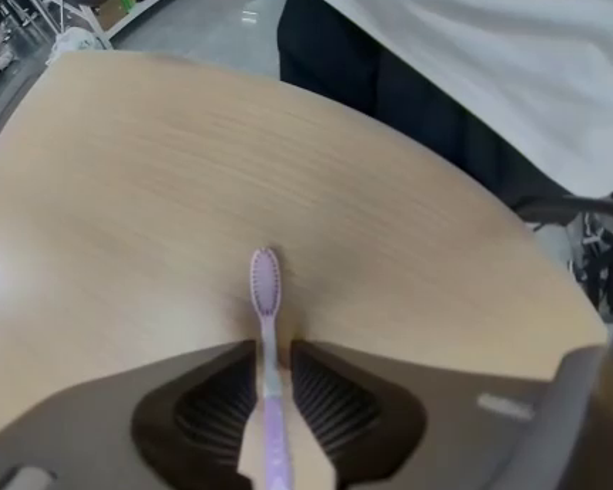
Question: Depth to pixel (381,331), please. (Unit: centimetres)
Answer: 12.9

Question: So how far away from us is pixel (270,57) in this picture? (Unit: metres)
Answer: 1.073

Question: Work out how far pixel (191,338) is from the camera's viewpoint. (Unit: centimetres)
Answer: 10.7

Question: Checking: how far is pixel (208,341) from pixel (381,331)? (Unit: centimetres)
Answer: 10.4

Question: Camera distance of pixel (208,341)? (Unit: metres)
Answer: 0.108

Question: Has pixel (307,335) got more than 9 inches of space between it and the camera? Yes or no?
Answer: No.

